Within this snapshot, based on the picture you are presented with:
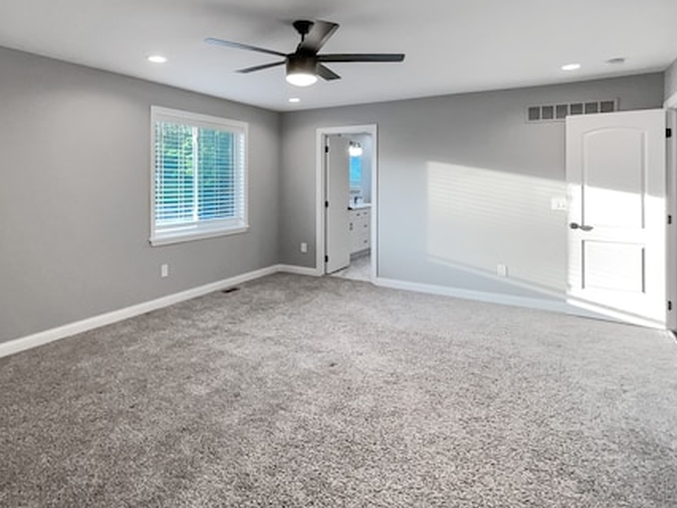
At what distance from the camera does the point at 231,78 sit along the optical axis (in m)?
4.35

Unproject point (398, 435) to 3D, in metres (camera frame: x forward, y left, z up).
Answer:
(2.63, -0.31, -0.98)

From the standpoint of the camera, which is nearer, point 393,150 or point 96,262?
point 96,262

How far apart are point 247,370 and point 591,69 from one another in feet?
13.9

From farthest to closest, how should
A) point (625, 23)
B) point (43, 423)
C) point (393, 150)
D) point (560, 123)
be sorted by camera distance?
point (393, 150)
point (560, 123)
point (625, 23)
point (43, 423)

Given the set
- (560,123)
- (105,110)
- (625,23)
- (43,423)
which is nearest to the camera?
(43,423)

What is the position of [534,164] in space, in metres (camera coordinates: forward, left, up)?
(5.16, -2.18, 1.04)

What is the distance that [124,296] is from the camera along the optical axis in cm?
447

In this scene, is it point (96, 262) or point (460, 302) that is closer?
point (96, 262)

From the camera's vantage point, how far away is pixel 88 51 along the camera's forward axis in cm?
336

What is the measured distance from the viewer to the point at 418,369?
3543mm

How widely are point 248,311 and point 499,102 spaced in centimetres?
376

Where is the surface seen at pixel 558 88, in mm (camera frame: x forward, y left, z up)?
(4964, -2387, 1849)

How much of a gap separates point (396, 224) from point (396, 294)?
93 cm

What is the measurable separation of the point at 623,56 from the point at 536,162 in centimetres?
140

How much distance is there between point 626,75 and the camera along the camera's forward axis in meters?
4.69

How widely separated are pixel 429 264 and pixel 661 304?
2286 millimetres

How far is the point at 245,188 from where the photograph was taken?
6.00 metres

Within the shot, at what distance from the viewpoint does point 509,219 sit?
211 inches

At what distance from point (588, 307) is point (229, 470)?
4.19 meters

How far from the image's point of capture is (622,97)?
4745mm

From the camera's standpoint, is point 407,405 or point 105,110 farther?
point 105,110

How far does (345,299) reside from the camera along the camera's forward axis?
215 inches
